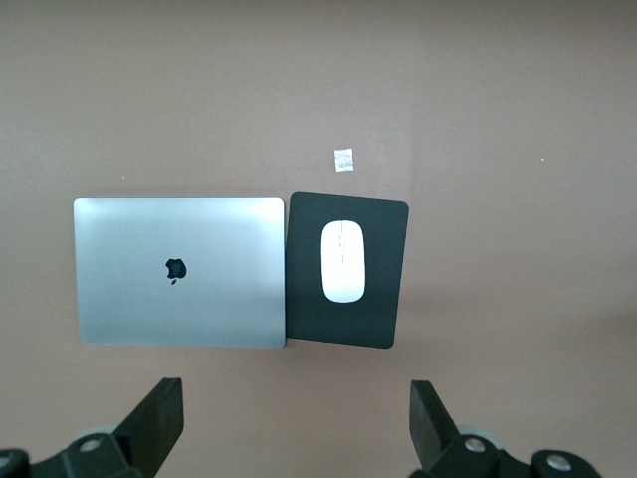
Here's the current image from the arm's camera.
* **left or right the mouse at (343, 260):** Right.
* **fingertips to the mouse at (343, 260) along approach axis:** 0.369 meters.
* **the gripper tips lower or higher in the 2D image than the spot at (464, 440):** Higher.
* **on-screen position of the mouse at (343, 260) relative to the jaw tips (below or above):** Above.
